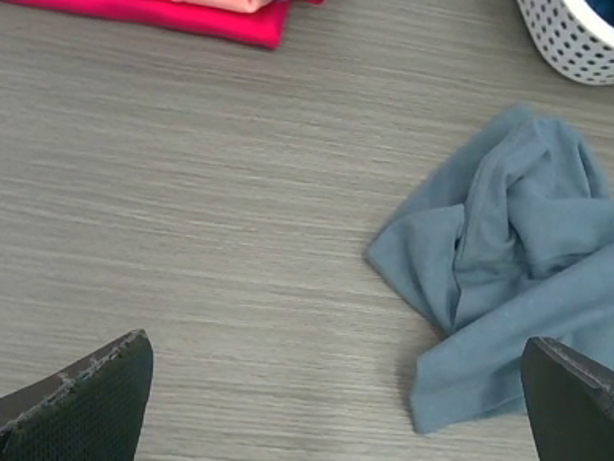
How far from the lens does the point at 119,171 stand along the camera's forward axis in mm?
423

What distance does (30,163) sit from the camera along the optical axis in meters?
0.420

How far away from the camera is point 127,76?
45.8 centimetres

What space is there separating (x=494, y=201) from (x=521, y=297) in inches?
2.63

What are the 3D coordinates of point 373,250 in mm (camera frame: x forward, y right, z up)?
(403, 44, -13)

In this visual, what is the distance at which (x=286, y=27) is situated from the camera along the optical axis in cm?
49.3

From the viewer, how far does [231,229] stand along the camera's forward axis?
412 mm

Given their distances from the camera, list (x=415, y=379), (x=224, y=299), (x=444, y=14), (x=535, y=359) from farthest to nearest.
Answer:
(x=444, y=14), (x=224, y=299), (x=415, y=379), (x=535, y=359)

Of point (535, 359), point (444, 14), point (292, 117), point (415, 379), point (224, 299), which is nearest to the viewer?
point (535, 359)

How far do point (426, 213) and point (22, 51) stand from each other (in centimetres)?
30.5

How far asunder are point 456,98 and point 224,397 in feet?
0.929

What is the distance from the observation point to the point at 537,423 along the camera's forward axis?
5.28 inches

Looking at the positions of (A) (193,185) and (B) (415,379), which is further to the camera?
(A) (193,185)

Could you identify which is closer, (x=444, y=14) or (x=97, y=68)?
(x=97, y=68)

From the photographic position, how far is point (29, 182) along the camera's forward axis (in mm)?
414

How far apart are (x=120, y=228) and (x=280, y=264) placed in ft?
0.339

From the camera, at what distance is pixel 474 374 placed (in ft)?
1.154

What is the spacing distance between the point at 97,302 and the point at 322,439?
0.159m

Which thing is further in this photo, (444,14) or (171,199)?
(444,14)

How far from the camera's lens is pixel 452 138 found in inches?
18.19

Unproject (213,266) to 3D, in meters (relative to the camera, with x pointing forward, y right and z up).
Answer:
(0.399, -0.058, -0.023)

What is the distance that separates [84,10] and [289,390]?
0.308m

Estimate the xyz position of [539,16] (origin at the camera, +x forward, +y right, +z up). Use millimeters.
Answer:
(470, 177, 163)
